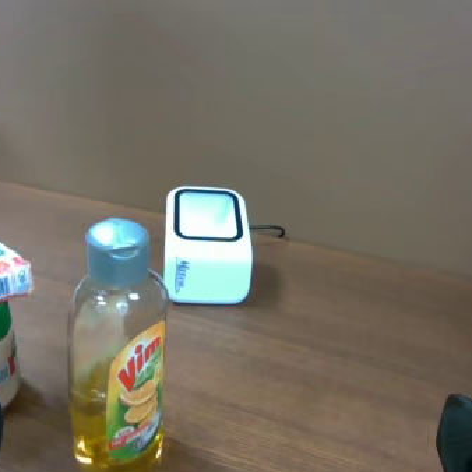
Input: If a vertical crop line were drawn between the bottle near (120, 299) and the white barcode scanner, which side, right or left, should you keep to retain the white barcode scanner?
Output: right
Input: Drawing a vertical line through the bottle near (120, 299), how many of the white barcode scanner and the bottle near (120, 299) lie strictly to its left in the picture: one or none?
Output: none
